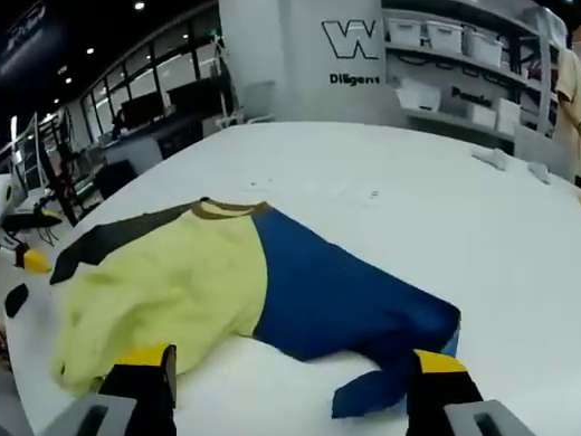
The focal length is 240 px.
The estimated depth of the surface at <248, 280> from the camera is 246 mm.
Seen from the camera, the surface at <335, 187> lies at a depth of 419 mm.
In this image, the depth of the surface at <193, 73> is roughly 2923 mm.
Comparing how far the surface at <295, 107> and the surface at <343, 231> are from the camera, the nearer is the surface at <343, 231>.
